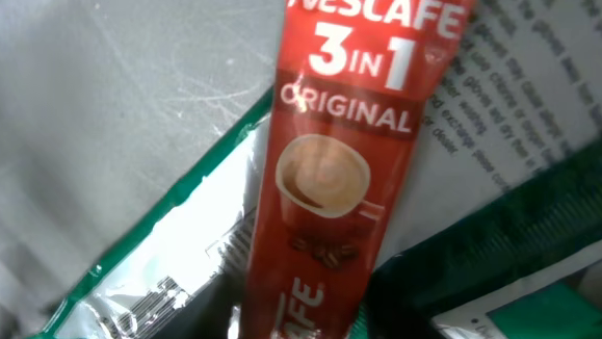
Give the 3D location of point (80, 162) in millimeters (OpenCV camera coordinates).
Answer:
(-60, -2, 90)

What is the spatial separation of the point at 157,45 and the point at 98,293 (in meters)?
0.077

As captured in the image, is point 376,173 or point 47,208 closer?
point 376,173

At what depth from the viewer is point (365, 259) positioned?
0.074 meters

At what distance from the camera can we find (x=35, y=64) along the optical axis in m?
0.081

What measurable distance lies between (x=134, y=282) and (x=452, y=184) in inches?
3.58

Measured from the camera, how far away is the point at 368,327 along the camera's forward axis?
0.080 metres

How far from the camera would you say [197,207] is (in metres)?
0.088

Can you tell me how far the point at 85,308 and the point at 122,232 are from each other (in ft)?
0.101

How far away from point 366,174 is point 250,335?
52 millimetres

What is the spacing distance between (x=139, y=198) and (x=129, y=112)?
2.3 cm

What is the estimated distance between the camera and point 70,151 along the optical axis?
0.291ft

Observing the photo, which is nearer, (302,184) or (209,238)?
(302,184)

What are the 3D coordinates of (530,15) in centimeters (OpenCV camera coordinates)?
(4.2, -2.8, 6.3)

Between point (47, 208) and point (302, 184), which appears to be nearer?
point (302, 184)

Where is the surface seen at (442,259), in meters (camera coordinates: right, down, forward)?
(0.034, 0.022, 0.082)

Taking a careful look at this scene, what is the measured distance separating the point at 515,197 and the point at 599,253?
0.074 ft

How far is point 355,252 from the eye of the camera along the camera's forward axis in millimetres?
73

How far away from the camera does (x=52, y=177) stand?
0.303 feet

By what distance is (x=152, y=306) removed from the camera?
0.325ft

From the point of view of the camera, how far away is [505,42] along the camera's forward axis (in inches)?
2.55
